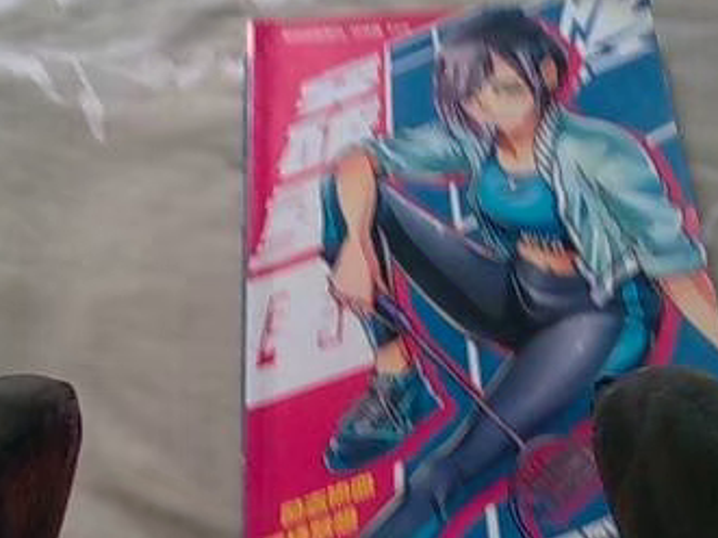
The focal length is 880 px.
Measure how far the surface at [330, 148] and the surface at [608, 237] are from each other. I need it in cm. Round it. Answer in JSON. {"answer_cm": 10}
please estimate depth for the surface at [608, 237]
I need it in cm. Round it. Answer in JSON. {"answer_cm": 29}
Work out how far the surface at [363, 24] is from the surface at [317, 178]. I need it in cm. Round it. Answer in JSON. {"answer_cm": 7}
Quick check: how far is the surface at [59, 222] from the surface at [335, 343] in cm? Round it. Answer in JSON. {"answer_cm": 12}
